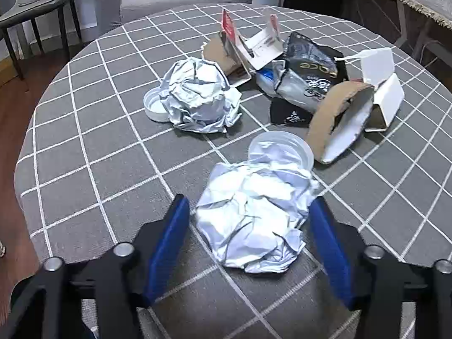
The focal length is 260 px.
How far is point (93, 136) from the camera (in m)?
0.163
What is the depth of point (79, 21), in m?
1.281
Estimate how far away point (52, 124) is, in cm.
16.6
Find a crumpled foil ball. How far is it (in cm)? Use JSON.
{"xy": [256, 217], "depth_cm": 10.0}
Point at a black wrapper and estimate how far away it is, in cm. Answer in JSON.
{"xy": [308, 78], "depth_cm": 18.3}
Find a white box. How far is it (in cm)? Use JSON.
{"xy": [378, 79], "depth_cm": 18.6}
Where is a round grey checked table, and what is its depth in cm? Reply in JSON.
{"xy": [103, 159], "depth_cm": 15.1}
